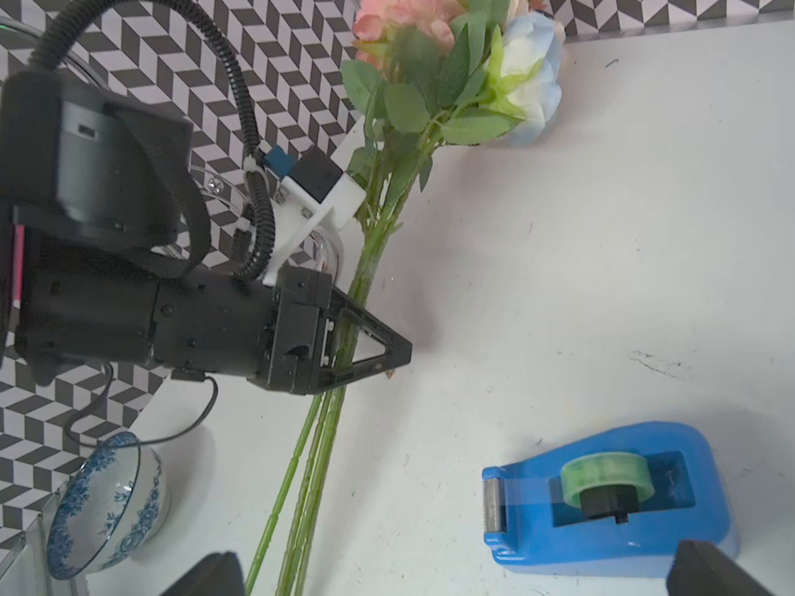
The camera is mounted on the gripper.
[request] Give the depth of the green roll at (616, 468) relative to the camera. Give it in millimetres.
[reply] 201
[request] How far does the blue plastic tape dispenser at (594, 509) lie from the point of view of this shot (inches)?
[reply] 8
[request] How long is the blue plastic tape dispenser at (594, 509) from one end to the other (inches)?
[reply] 4
